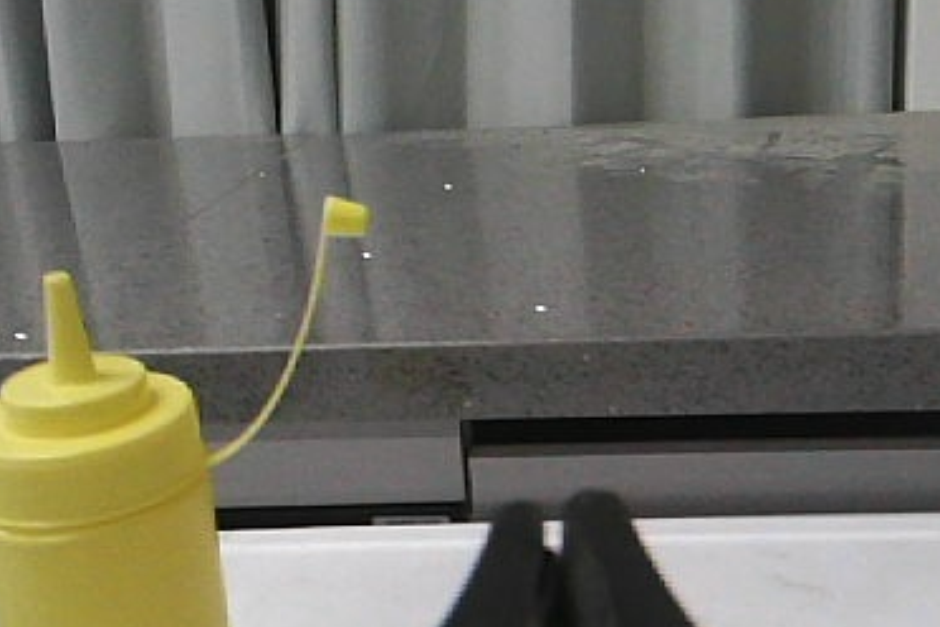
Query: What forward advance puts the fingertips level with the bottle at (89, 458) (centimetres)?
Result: around 18.2 centimetres
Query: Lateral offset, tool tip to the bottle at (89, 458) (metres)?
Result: left by 0.124 metres
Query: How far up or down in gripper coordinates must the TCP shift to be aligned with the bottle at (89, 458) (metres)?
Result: down by 0.090 metres
